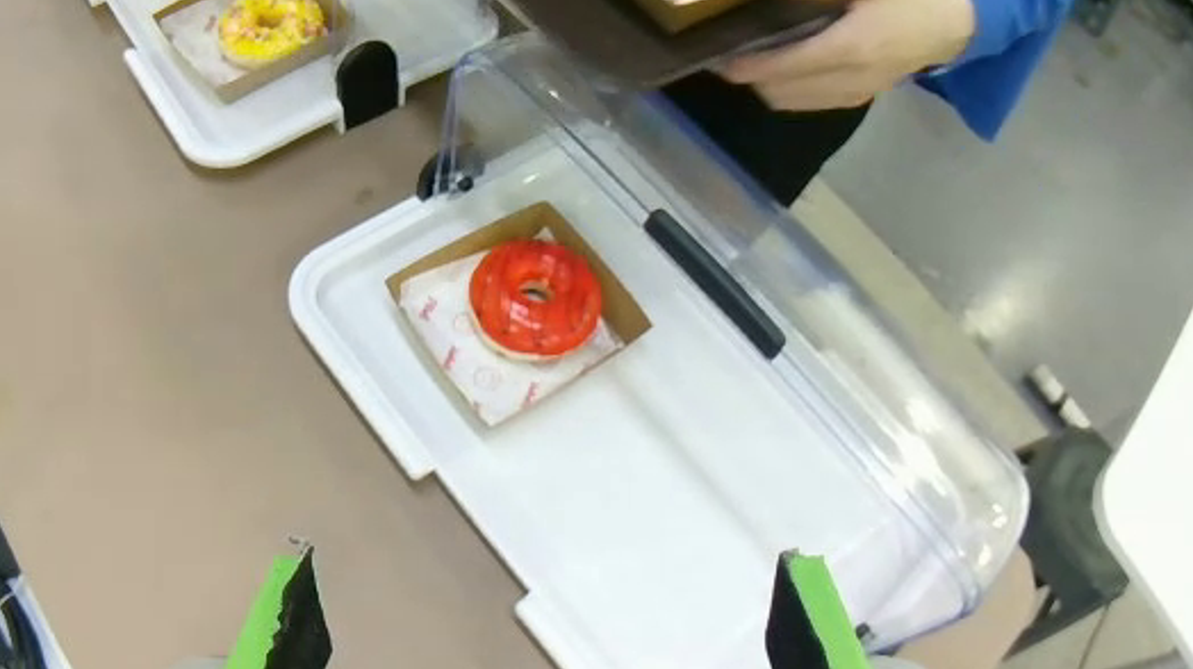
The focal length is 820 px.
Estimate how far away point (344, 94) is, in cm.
62.0
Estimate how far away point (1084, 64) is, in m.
2.561
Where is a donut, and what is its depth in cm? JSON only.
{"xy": [536, 294], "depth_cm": 56.9}
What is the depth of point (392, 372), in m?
0.551
